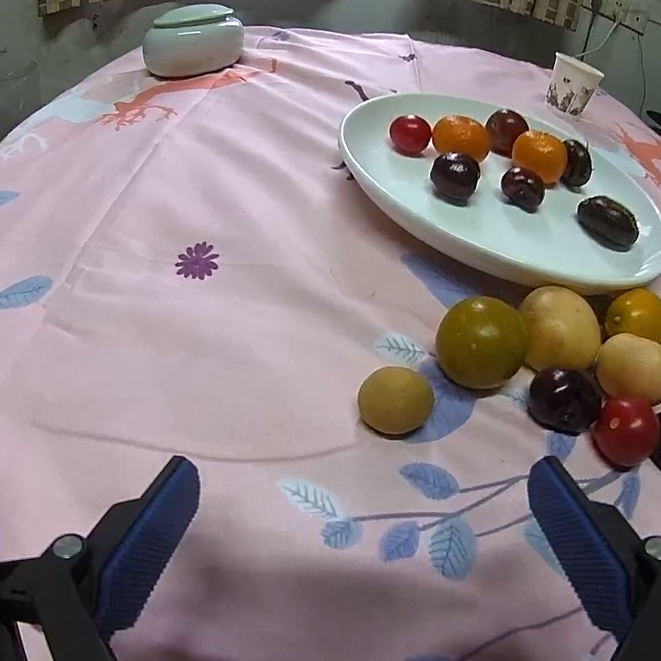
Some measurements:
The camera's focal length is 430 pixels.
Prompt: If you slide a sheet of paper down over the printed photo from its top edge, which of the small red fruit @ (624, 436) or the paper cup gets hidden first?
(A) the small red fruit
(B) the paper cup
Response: B

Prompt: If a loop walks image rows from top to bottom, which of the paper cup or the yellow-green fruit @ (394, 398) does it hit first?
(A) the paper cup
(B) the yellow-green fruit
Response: A

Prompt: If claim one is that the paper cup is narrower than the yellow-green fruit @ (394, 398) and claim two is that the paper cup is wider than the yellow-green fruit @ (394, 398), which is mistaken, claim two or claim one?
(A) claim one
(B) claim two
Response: A

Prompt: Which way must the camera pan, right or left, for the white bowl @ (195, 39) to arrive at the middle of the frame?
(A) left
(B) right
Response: A

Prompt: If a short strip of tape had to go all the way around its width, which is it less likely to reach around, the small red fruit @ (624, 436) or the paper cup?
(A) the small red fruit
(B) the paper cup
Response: B

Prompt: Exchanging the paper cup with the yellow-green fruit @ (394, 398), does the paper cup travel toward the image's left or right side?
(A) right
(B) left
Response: B

